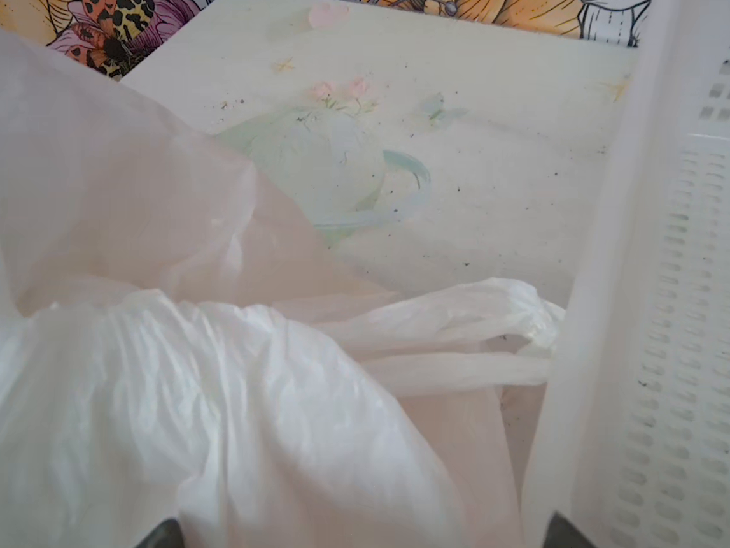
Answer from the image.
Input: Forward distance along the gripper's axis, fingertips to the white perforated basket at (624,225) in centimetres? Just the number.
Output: 10.1
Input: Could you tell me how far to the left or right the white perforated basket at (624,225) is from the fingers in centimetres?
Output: right by 10.6
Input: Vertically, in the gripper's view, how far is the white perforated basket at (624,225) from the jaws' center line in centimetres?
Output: up by 3.5
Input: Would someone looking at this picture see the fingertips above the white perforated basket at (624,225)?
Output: no
